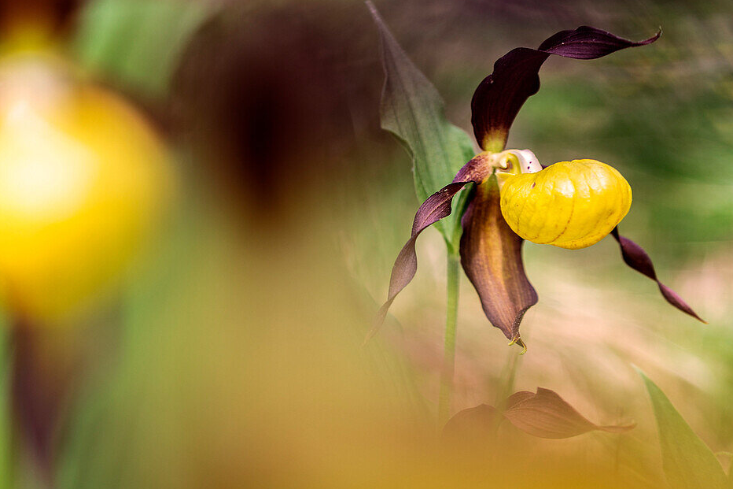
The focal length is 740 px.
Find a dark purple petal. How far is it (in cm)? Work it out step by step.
Position in the image: (527, 81)
Endpoints: (471, 121), (658, 31)
Apparent size = √((658 - 471)² + (121 - 31)²) = 208 px
Actual size ≈ 5.4 cm
Distance from the camera = focal length · actual size / apparent size = 740 · 5.4 / 208 = 19.2 cm
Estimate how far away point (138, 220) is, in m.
0.19
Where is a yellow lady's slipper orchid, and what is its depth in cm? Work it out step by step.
Position in the image: (521, 190)
Endpoints: (492, 322), (560, 31)
Apparent size = √((560 - 492)² + (322 - 31)²) = 299 px
Actual size ≈ 7.7 cm
Distance from the camera = focal length · actual size / apparent size = 740 · 7.7 / 299 = 19.1 cm
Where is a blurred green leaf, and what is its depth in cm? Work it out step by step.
Position in the image: (421, 124)
Endpoints: (370, 2), (452, 243)
Apparent size = √((452 - 370)² + (243 - 2)²) = 255 px
Actual size ≈ 6.9 cm
Distance from the camera = focal length · actual size / apparent size = 740 · 6.9 / 255 = 20.0 cm
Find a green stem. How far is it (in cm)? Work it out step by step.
Position in the image: (449, 338)
Endpoints: (440, 426), (454, 251)
Apparent size = √((454 - 440)² + (426 - 251)²) = 176 px
Actual size ≈ 4.8 cm
Distance from the camera = focal length · actual size / apparent size = 740 · 4.8 / 176 = 20.2 cm
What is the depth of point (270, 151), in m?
0.20
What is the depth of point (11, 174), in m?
0.17
